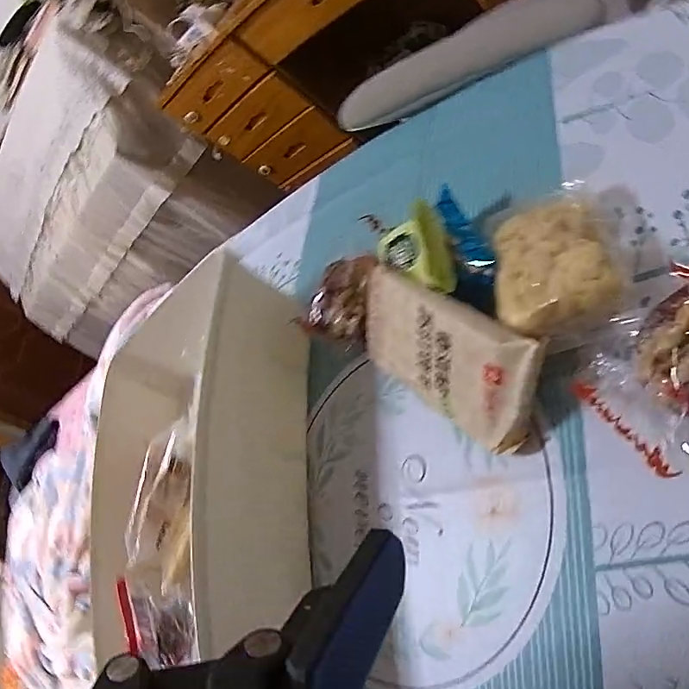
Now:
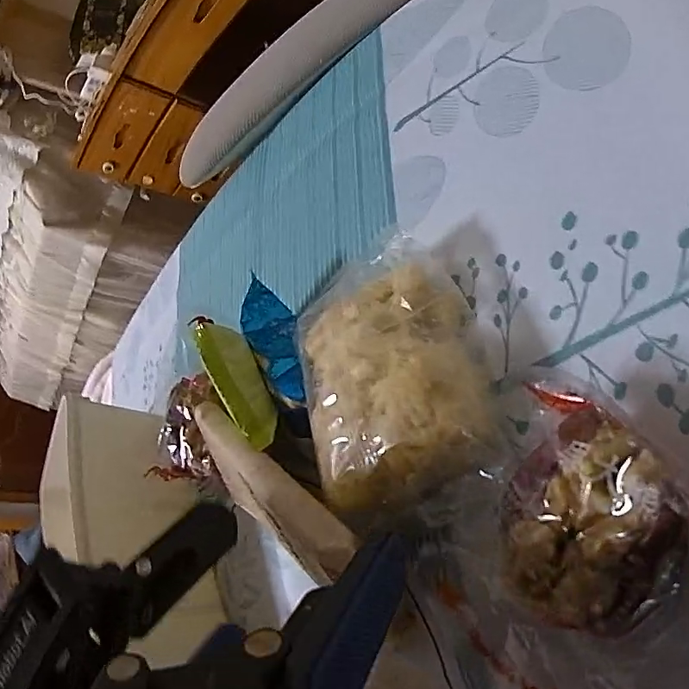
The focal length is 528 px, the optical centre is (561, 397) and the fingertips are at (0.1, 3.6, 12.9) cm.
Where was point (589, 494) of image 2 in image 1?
out of view
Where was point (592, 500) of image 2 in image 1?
out of view
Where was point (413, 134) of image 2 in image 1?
[578, 128]
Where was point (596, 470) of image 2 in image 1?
out of view
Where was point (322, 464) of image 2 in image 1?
[502, 302]
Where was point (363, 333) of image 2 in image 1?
[551, 228]
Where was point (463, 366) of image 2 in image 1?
[616, 258]
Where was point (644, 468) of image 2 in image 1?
out of view
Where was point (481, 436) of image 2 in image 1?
[626, 295]
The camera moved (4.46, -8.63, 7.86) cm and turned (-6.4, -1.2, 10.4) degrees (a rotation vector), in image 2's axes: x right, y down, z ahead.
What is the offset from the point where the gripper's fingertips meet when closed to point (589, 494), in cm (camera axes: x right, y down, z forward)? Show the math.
Same point in image 1: out of view, so can't triangulate
Depth ≈ 11.3 cm
Right of the camera = (x - centre x) × depth / focal length = (589 - 561) × 11.3 / 528 = 0.6 cm
Down from the camera = (y - centre y) × depth / focal length = (494 - 397) × 11.3 / 528 = 2.1 cm
From the fingertips = (right, down, depth) - fingertips = (0.6, 2.1, 11.3) - (0.1, 3.6, 12.9) = (0.5, -1.5, -1.6) cm
Would the fingertips close on that exact spot? no
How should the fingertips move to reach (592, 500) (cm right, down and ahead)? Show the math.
Same point in image 1: out of view, so can't triangulate
Depth ≈ 11.2 cm
Right of the camera = (x - centre x) × depth / focal length = (592 - 561) × 11.2 / 528 = 0.7 cm
Down from the camera = (y - centre y) × depth / focal length = (500 - 397) × 11.2 / 528 = 2.2 cm
From the fingertips = (right, down, depth) - fingertips = (0.7, 2.2, 11.2) - (0.1, 3.6, 12.9) = (0.6, -1.4, -1.7) cm
Would the fingertips close on that exact spot? no
